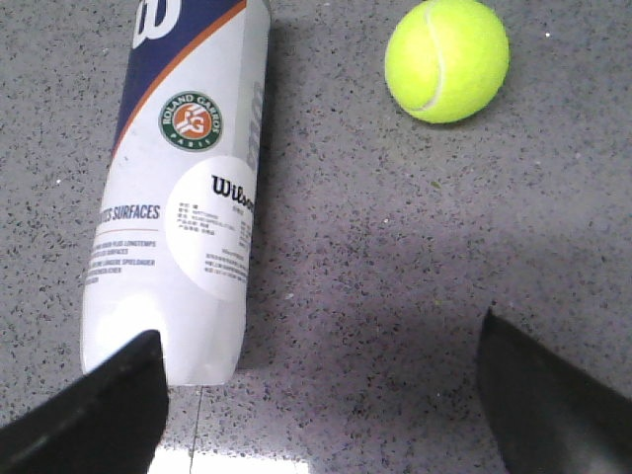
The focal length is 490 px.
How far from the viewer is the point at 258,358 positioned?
26.4 centimetres

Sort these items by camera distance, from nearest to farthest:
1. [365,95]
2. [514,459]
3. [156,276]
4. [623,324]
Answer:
[514,459] < [156,276] < [623,324] < [365,95]

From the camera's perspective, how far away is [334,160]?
0.297 m

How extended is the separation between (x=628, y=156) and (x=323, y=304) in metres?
0.202

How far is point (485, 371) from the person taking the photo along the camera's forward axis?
0.363ft

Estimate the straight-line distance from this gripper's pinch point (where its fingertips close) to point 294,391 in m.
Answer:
0.153

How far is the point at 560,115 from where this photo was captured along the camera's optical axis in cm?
30.1

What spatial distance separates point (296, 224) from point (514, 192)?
0.130m

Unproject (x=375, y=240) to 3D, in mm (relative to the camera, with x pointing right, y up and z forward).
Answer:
(36, -9, 281)

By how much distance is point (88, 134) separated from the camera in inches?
12.12

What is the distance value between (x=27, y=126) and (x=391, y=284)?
24.8 centimetres

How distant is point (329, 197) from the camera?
290 mm

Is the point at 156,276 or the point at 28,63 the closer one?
the point at 156,276

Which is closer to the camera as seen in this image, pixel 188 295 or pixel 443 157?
pixel 188 295

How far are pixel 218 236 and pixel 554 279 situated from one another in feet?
0.608

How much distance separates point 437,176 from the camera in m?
0.292

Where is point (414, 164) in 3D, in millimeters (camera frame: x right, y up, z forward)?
(61, 37, 295)

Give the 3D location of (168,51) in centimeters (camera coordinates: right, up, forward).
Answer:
(-7.0, 8.4, 23.8)

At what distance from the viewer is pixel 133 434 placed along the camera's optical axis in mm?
95

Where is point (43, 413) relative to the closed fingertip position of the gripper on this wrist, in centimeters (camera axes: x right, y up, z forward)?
(-4.6, 0.2, -3.8)

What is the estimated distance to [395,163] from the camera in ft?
0.969

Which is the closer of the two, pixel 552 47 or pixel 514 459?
pixel 514 459

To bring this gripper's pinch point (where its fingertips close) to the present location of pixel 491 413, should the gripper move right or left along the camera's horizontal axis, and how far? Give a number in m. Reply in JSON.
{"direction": "right", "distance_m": 0.036}

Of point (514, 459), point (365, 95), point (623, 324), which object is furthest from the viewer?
point (365, 95)

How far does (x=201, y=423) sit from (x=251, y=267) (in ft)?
0.281

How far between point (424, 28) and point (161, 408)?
22.4 centimetres

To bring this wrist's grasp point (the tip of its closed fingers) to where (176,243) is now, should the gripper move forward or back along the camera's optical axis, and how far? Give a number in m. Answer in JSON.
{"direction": "forward", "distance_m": 0.094}
